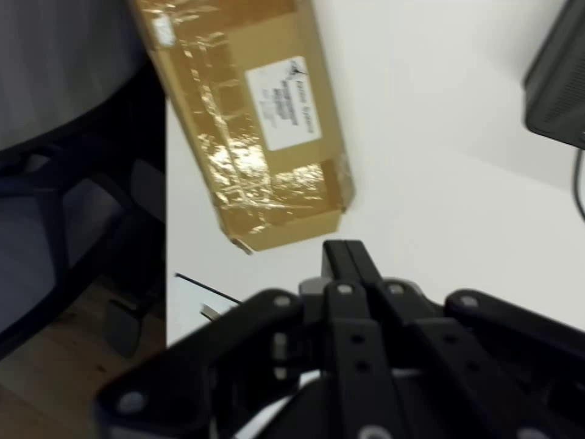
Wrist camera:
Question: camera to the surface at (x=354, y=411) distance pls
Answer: 7.5 centimeters

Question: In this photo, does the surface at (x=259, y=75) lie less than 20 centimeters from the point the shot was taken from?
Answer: no

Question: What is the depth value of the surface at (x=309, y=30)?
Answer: 38.9 centimeters

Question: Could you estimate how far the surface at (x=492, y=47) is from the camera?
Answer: 37.5 centimeters

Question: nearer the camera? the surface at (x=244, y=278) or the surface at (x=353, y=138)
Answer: the surface at (x=353, y=138)

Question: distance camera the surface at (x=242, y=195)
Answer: 44.3 centimeters

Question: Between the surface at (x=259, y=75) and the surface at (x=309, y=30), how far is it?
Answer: 5.8 centimeters

